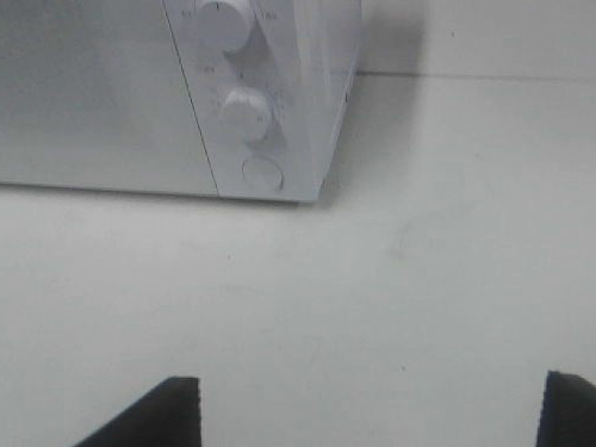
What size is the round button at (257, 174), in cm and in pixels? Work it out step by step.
Real size ≈ 3.4 cm
Edge pixels: (243, 174), (281, 174)
Size in pixels = 281 - 243 = 38 px
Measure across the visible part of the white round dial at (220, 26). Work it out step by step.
Real size ≈ 3.7 cm
Edge pixels: (198, 26), (253, 26)
Size in pixels = 253 - 198 = 55 px
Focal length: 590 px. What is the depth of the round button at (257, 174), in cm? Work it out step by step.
Distance = focal length · real size / size in pixels = 590 · 3.4 / 38 = 52.8 cm
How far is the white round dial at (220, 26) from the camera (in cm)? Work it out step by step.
Distance = focal length · real size / size in pixels = 590 · 3.7 / 55 = 39.7 cm
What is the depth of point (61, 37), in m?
0.446
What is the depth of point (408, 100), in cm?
66.7
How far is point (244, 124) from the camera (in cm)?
46.0
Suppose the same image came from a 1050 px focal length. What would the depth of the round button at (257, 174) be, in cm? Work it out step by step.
Distance = focal length · real size / size in pixels = 1050 · 3.4 / 38 = 93.9 cm
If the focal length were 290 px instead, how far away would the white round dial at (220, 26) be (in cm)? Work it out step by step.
Distance = focal length · real size / size in pixels = 290 · 3.7 / 55 = 19.5 cm
